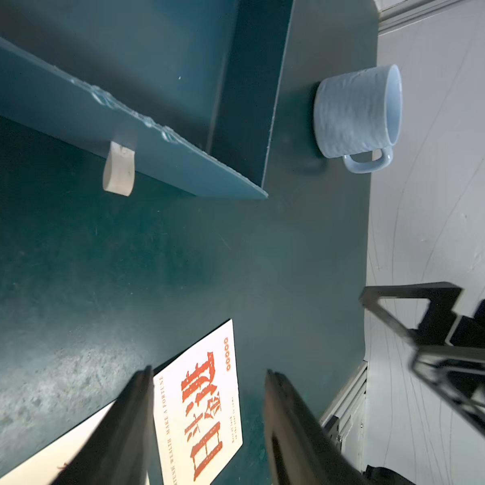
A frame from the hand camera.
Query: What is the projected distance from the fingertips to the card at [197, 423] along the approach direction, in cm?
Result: 8.5 cm
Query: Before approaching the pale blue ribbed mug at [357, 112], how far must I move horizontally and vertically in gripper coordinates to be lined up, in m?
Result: right by 0.175 m; up by 0.065 m
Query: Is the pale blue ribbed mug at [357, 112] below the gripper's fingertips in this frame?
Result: no
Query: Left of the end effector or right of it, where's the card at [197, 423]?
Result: left
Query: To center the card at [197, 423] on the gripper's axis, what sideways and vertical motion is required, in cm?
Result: left by 1.3 cm; down by 16.4 cm
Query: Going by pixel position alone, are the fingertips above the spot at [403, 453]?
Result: yes
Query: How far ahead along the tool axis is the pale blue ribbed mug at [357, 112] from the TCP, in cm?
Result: 29.1 cm
